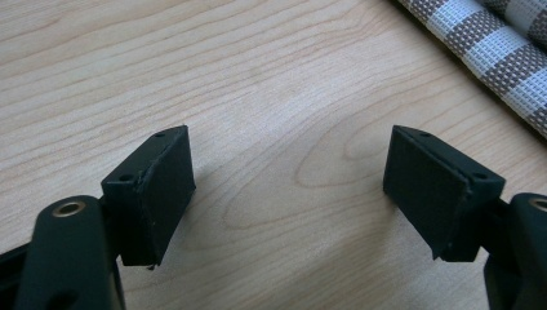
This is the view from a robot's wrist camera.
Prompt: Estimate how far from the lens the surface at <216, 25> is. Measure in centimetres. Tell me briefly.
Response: About 13.8cm.

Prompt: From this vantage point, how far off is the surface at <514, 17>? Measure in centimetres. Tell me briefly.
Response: Looks like 11.1cm.

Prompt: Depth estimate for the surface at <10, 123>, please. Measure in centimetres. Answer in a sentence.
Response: Its depth is about 11.3cm.

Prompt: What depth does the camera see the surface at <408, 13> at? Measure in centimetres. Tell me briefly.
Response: Estimated at 14.4cm.

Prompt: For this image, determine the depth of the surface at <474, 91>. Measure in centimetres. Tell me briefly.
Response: 12.4cm or so.

